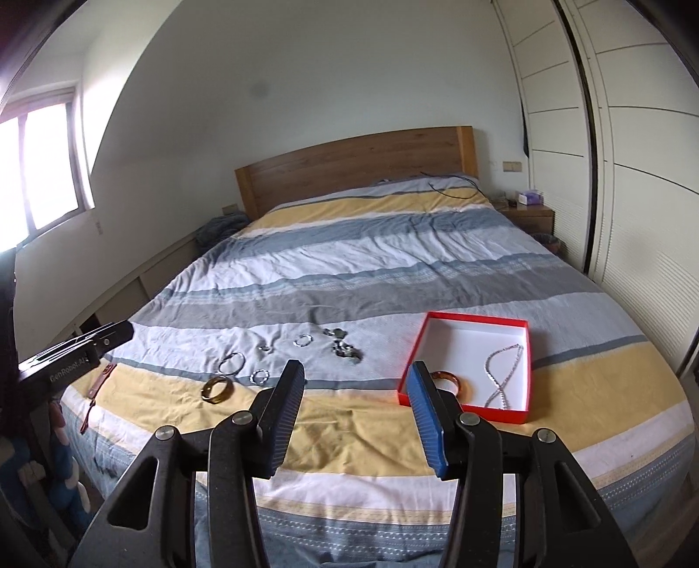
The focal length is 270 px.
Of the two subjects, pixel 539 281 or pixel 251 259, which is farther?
pixel 251 259

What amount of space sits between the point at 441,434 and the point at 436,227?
115.8 cm

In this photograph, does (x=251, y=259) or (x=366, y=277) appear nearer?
(x=366, y=277)

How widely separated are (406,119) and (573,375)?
1.932 metres

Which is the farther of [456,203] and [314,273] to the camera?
[456,203]

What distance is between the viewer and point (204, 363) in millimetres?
570

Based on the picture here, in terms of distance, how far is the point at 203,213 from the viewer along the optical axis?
2.108 meters

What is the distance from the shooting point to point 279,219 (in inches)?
64.57

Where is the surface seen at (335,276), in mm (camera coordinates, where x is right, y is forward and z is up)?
(-63, 844, 67)

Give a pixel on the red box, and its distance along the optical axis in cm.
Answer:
[524,411], 29.8 cm

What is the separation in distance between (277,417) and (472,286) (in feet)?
2.130

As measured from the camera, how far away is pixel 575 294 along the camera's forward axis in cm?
50.8

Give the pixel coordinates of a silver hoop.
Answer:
(232, 363)

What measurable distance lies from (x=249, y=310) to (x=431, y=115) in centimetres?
182.3

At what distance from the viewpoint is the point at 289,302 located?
749 millimetres

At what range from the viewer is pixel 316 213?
1592 millimetres

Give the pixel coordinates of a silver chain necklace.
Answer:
(503, 372)

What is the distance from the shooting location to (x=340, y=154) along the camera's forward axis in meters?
1.777

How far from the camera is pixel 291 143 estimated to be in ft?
5.909

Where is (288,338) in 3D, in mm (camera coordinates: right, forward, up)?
(-158, 610, -94)
